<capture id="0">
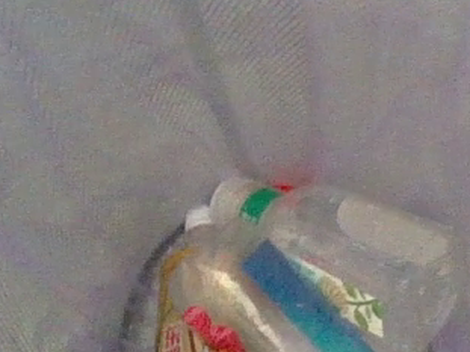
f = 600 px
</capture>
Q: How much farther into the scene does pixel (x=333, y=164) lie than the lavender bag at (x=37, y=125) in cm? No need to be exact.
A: 11
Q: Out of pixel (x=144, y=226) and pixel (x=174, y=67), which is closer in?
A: pixel (x=174, y=67)
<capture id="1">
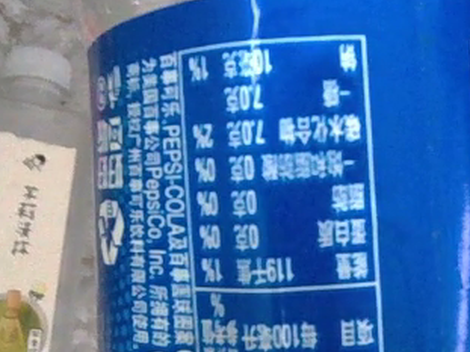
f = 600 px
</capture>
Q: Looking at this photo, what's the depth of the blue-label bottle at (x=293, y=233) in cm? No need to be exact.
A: 5
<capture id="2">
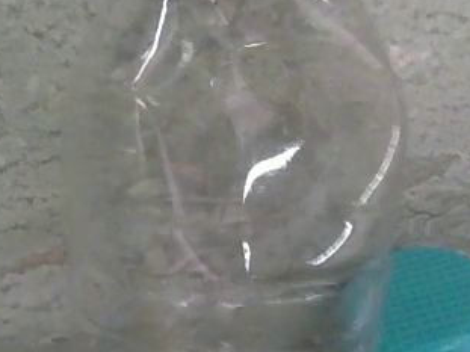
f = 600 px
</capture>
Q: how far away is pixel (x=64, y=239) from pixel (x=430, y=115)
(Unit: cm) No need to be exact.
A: 9
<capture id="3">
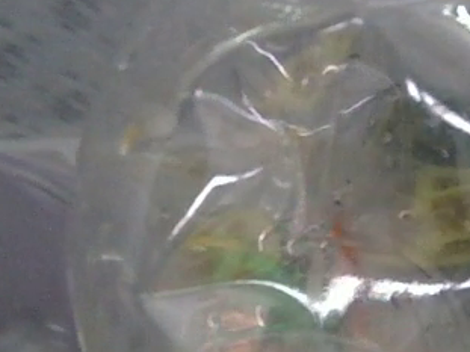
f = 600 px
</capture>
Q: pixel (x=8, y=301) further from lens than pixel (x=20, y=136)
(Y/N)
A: N.
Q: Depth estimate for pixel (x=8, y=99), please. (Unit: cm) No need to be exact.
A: 61
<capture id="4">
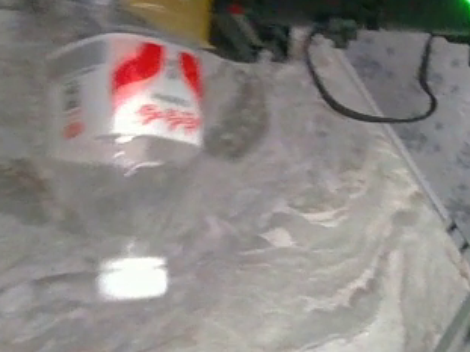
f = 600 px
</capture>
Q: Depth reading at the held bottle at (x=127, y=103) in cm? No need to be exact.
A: 28
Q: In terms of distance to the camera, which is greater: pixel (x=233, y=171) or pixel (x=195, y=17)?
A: pixel (x=233, y=171)
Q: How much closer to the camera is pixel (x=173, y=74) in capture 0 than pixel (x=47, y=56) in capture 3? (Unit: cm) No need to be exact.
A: 29
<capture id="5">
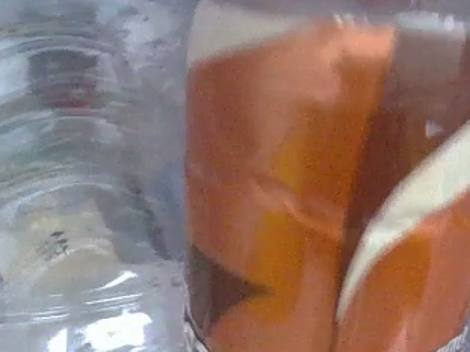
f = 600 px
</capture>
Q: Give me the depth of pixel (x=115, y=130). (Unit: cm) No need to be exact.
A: 13
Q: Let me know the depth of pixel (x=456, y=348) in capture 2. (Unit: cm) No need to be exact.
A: 12
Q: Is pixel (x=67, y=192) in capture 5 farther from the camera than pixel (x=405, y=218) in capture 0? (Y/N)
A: N.
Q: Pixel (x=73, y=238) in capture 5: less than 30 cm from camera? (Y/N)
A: Y.
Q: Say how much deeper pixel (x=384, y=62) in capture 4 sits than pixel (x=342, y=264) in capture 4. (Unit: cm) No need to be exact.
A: 18
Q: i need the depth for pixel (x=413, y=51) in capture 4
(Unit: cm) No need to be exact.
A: 73
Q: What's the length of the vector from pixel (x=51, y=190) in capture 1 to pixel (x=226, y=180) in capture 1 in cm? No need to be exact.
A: 22
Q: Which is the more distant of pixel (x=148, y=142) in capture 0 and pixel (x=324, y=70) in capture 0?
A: pixel (x=148, y=142) in capture 0
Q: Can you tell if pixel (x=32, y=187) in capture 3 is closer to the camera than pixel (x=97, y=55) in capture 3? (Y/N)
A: Y.
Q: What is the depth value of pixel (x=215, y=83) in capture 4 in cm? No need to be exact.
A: 58
